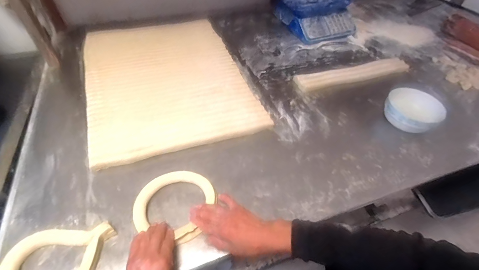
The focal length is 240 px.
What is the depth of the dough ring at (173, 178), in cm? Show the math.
Opposite edges: (134, 202), (216, 202)
Actual size ≈ 17.8 cm
Size in the image = 216 − 134 = 82 px
Depth = focal length × actual size / size in the image = 240 × 17.8 / 82 = 52.1 cm
